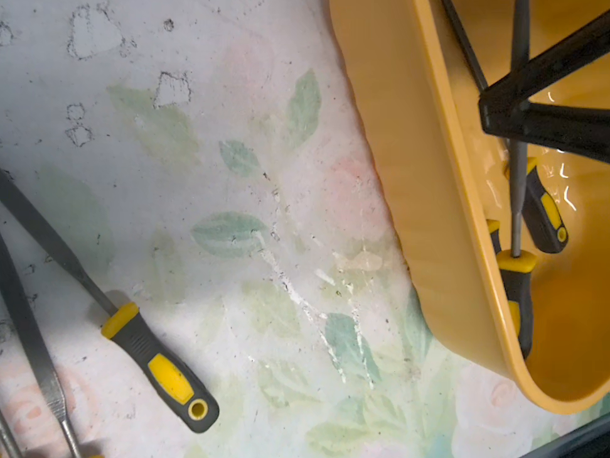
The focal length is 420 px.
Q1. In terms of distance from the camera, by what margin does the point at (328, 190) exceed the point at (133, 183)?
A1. 4.5 cm.

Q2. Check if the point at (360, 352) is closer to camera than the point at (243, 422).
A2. No.

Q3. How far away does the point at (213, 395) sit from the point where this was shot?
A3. 19.0 cm.

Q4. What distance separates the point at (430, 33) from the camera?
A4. 14.7 cm.

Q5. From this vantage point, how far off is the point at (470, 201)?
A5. 16.2 cm.

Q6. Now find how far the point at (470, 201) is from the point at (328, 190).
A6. 7.1 cm.

